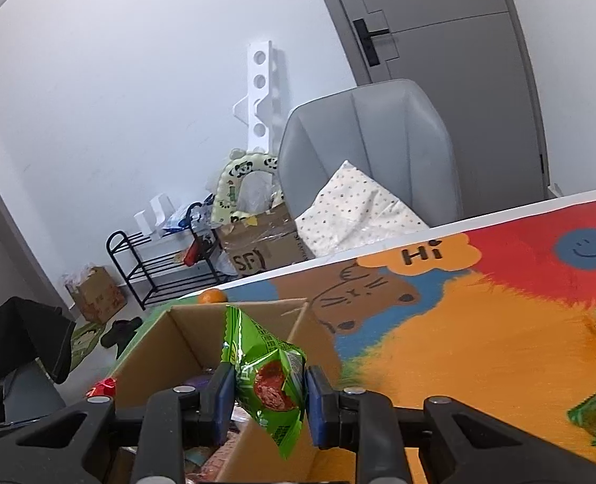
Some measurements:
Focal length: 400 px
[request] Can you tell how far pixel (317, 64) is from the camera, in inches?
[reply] 69.3 inches
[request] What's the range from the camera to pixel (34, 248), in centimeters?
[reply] 250.1 centimeters
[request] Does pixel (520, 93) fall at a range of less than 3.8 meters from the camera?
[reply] yep
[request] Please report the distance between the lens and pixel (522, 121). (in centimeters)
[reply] 170.3 centimeters
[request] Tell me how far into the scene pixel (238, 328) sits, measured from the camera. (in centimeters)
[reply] 14.4 centimeters
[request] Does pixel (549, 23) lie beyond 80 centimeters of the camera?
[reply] yep
